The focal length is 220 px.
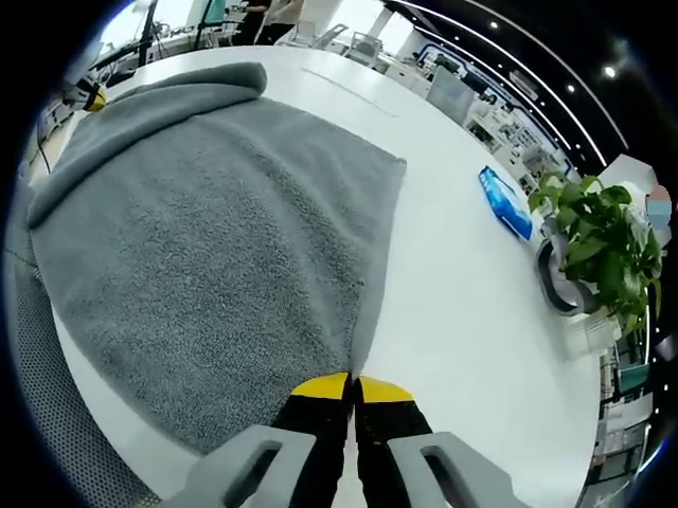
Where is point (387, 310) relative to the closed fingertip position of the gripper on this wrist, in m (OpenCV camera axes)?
(0.016, -0.027, 0.021)

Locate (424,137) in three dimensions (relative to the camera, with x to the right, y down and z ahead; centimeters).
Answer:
(15.7, -27.2, 38.0)

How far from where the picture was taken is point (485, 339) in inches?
6.98

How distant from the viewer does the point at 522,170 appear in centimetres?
173.3

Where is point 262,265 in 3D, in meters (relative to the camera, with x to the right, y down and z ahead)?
(-0.049, -0.003, 0.123)

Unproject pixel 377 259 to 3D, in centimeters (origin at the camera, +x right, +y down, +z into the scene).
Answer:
(2.2, -0.7, 16.2)

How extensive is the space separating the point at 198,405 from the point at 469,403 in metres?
0.187

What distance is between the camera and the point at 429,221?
0.221 m

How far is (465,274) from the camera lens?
20.7 cm

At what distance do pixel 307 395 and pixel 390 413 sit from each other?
34mm

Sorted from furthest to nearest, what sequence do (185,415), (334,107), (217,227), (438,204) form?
1. (334,107)
2. (438,204)
3. (217,227)
4. (185,415)

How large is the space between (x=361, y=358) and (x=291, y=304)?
0.050 meters

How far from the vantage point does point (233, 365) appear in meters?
0.092

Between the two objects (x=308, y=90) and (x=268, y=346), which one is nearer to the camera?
(x=268, y=346)

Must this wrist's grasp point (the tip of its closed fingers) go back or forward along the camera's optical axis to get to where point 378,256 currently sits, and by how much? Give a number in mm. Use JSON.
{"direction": "forward", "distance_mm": 36}

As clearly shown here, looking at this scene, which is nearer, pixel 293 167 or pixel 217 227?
pixel 217 227

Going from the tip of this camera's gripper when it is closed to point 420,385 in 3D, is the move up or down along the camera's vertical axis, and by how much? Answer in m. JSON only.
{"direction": "down", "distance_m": 0.023}

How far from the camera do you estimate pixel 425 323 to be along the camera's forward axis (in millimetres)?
157

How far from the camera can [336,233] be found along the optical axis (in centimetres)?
15.5

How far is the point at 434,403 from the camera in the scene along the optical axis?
12.8cm

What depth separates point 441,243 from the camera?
212mm

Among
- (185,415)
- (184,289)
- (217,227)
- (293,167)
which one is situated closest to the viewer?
(185,415)

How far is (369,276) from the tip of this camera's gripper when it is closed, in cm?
5.5

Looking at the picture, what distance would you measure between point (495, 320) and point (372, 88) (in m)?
0.628

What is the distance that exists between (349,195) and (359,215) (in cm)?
2.2

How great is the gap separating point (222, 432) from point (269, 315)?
0.069m

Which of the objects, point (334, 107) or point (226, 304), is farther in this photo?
point (334, 107)
